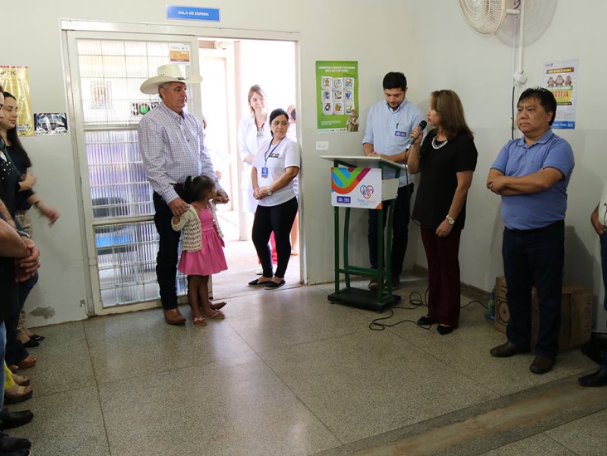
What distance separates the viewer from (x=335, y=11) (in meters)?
4.74

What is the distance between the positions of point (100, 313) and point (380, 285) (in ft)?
7.09

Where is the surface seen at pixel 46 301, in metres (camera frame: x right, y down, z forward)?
(-1.87, 0.54, 4.16)

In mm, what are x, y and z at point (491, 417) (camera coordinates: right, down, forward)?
(936, 942, 2709)

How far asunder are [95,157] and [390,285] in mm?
2466

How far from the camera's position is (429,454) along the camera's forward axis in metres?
2.42

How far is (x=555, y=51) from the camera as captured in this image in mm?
3654

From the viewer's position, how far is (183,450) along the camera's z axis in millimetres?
2531

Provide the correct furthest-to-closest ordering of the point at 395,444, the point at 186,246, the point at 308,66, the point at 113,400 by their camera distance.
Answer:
the point at 308,66 > the point at 186,246 > the point at 113,400 > the point at 395,444

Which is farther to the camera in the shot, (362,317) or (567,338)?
(362,317)

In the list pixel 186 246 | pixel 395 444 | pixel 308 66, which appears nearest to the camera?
pixel 395 444

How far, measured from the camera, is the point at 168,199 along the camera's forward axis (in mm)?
3889

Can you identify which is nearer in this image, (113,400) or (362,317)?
(113,400)

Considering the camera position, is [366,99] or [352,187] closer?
[352,187]

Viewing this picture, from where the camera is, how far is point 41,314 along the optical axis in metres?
4.16

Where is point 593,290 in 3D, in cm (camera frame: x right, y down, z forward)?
(189, 41, 349)

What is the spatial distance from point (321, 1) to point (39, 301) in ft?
10.7

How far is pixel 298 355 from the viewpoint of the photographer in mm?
3516

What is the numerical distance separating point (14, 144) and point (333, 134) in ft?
8.19

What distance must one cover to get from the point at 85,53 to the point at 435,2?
9.52 feet

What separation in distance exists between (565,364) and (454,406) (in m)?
0.92

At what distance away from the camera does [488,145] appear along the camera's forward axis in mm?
4342

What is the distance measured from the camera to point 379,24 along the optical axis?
492 cm
